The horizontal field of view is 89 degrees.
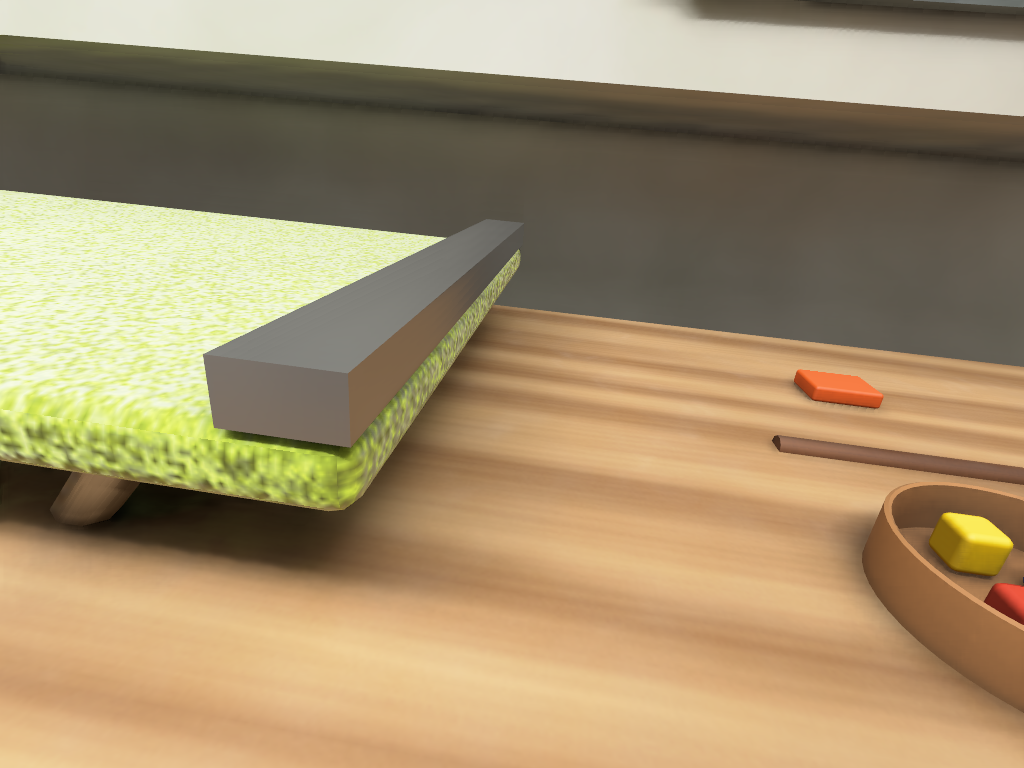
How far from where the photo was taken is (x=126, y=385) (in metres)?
0.166

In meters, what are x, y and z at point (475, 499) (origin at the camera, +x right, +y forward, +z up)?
(-0.019, 0.274, -0.061)

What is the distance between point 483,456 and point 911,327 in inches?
45.28

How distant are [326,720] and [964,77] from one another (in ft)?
2.339

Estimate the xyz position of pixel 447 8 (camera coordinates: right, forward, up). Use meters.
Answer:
(-0.065, 0.528, 0.381)

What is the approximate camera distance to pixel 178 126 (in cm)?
111.4

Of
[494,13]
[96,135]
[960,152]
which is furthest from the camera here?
[96,135]

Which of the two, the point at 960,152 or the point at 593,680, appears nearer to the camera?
the point at 593,680

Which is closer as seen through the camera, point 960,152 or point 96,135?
point 960,152

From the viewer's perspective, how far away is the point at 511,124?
103.1 centimetres

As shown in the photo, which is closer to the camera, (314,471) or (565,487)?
(314,471)

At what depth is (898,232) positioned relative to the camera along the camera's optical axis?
101.6 centimetres

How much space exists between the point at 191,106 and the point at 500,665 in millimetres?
1321

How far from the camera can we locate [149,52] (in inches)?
24.46

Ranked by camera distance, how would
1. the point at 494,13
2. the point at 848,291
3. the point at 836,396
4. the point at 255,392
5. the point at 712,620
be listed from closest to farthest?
1. the point at 255,392
2. the point at 712,620
3. the point at 836,396
4. the point at 494,13
5. the point at 848,291

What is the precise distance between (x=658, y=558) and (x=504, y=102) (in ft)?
2.437

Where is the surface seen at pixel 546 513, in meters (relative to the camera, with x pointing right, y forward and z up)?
(0.018, 0.268, -0.067)

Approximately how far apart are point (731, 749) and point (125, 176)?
1.492 meters

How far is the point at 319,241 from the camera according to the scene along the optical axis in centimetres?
45.4

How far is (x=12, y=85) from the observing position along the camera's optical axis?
3.694 feet

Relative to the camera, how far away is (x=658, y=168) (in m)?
1.028

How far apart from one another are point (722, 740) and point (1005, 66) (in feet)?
2.155

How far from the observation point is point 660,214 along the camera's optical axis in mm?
1058
